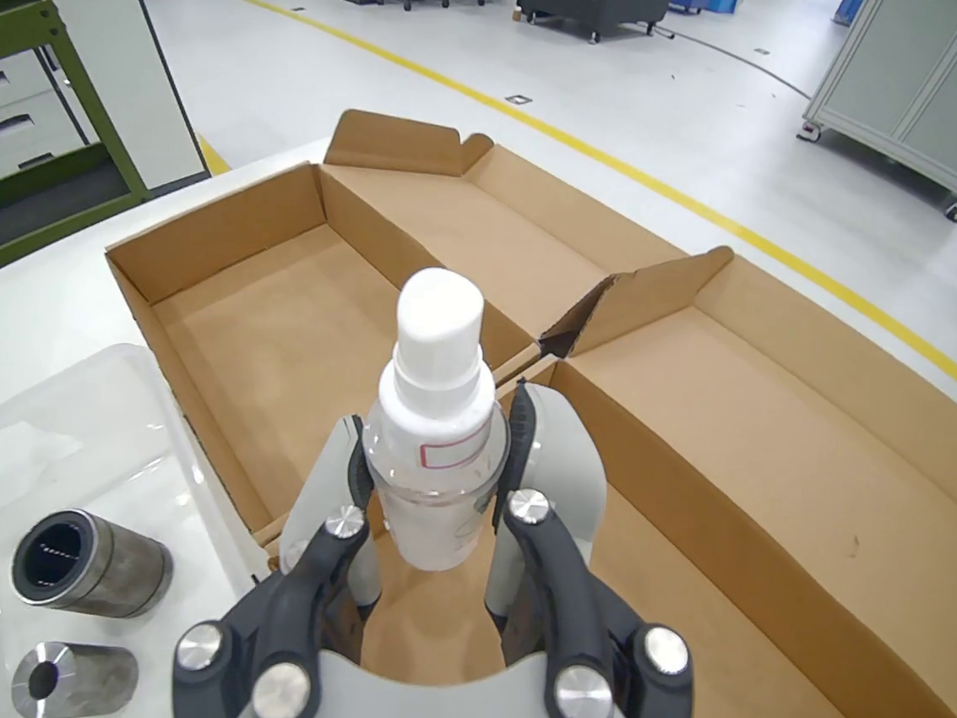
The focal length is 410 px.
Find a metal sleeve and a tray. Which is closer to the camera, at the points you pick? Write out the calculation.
Metal sleeve: at (94, 563), depth ≈ 19.8 cm
Tray: at (122, 353), depth ≈ 23.1 cm
Compare the depths: 19.8 < 23.1
Closer to the camera: metal sleeve
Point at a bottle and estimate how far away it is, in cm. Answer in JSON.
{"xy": [439, 385], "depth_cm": 8.0}
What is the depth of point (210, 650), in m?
0.066
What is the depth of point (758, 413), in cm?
27.4
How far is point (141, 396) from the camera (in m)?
0.258
